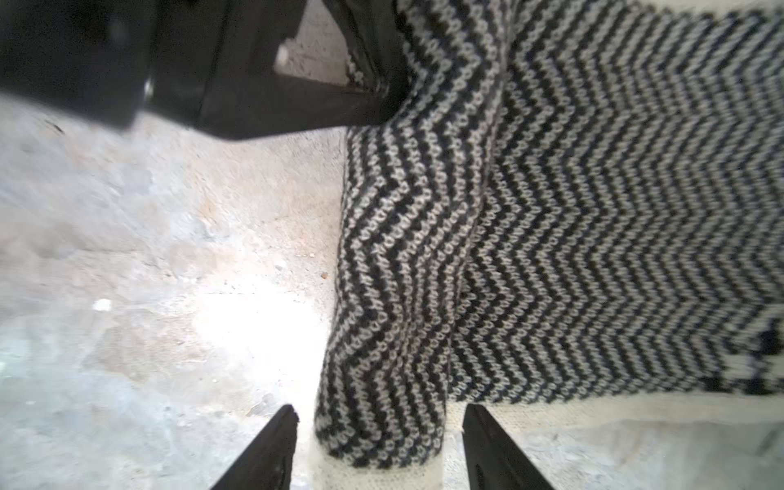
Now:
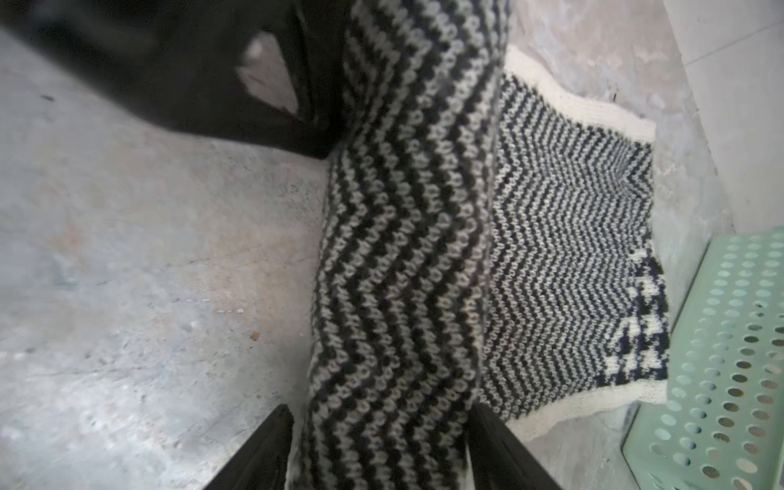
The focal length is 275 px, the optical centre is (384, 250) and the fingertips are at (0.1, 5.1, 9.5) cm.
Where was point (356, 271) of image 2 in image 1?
[371, 235]
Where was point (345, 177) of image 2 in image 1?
[367, 152]
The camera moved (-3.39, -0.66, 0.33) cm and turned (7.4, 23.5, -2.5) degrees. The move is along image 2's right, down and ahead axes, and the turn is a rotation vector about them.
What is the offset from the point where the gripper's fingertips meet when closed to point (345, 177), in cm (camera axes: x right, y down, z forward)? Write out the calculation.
Same point in image 1: (367, 152)
Lens distortion: small
With the camera's turn undone = (367, 152) rotated by (-7.4, -23.5, 2.5) degrees = (251, 179)
Parallax in x = 251 - 345 = -94 px
Pixels from centre = 251 - 384 = -133 px
Depth = (focal length * move right - pixels from centre * move ahead) / parallax = (275 * (-3.39) - (-133) * 0.33) / (-94) = (-932.25 - (-43.89)) / (-94) = -888.36 / (-94) = 9.5 cm
Right of the camera ~ -1.4 cm
Down from the camera ~ -2.3 cm
Offset = (right, down, depth) - fingertips = (-1.4, -2.3, 9.5) - (0.1, 5.1, 9.5) = (-1.5, -7.4, 0.0) cm
If I closed now, would that point be between the fingertips? no
